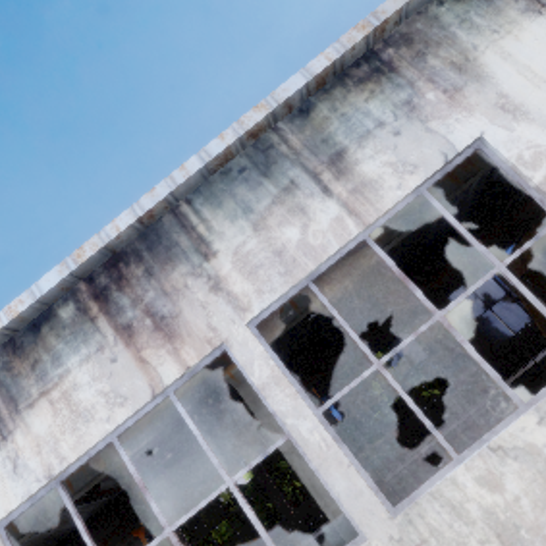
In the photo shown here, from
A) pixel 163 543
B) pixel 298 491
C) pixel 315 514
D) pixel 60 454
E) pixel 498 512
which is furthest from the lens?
pixel 163 543

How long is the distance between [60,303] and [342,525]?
5397mm

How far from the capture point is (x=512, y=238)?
84.7 feet

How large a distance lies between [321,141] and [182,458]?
18.0 m

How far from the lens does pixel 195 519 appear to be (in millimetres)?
33464

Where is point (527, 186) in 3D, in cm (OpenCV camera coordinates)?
(302, -110, 789)

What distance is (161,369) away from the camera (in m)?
7.87

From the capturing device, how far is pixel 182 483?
22.6m

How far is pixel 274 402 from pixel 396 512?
1716 millimetres

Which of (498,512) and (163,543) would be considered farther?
(163,543)

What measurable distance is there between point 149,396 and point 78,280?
1837 mm

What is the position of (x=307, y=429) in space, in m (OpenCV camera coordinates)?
(0.33, 1.76, 7.50)

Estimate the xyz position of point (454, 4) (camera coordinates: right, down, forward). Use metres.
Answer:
(2.39, -3.65, 8.35)

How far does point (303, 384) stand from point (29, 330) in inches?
608

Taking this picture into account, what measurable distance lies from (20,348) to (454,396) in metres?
19.8

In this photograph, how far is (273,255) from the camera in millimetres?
7981

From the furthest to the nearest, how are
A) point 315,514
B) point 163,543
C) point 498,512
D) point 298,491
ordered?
point 163,543
point 298,491
point 315,514
point 498,512

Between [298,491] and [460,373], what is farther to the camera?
[298,491]

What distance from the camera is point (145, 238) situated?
8.27 m

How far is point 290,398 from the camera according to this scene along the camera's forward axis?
7.60 m

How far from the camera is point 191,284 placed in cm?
804

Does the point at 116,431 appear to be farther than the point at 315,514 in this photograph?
No

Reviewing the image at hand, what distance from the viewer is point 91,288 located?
8230 millimetres
